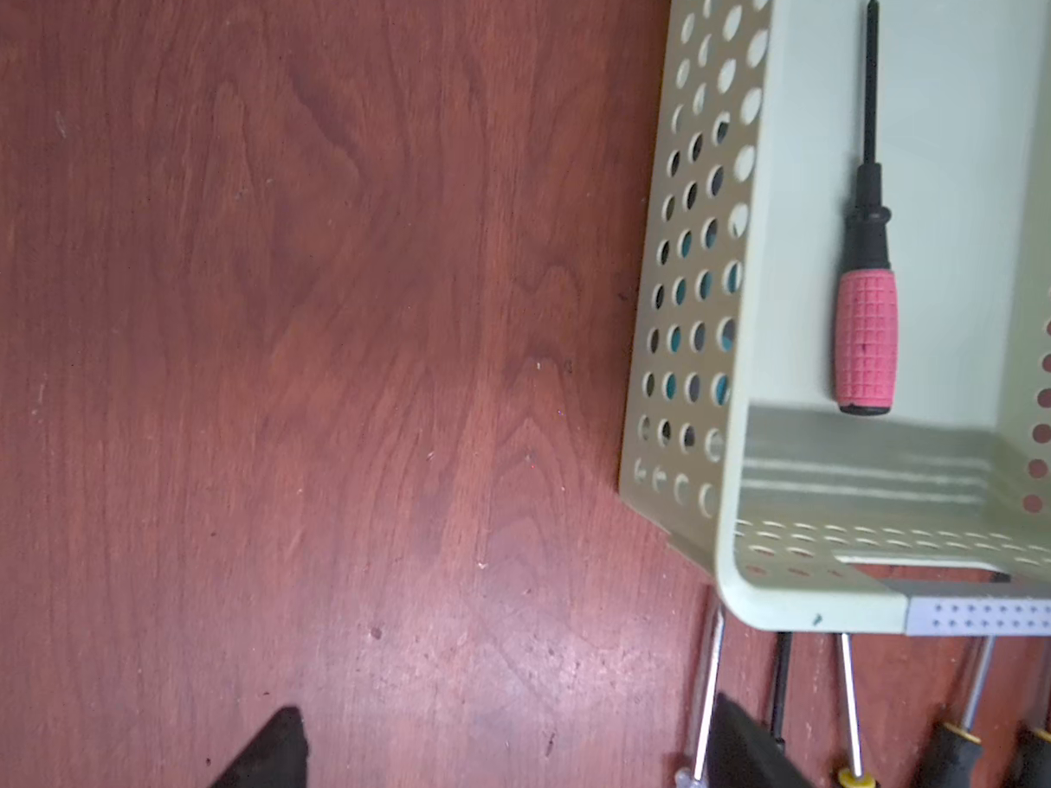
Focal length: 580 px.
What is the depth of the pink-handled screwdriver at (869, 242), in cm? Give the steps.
Real size ~ 16.1 cm
Edge pixels: (863, 415), (878, 3)
Apparent size = sqrt((878 - 863)**2 + (415 - 3)**2) = 412 px
Depth = focal length * real size / apparent size = 580 * 16.1 / 412 = 22.7 cm
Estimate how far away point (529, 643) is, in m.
0.226
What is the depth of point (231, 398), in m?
0.197
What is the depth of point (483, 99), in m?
0.213
